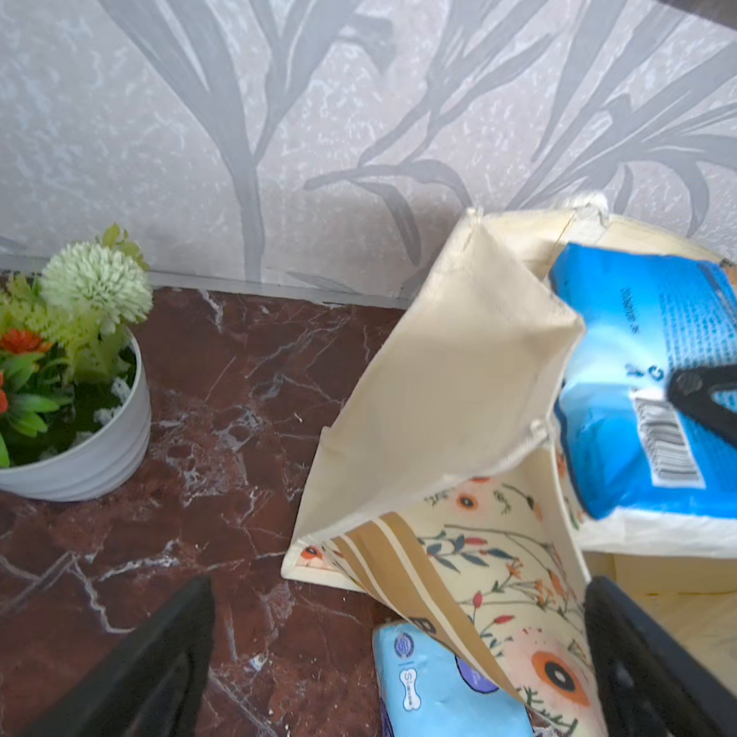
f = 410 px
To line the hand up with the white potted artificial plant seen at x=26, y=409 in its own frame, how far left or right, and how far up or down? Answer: 21.7 cm to the left, then 4.0 cm down
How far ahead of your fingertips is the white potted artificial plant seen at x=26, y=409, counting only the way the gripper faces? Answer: 14.0 cm
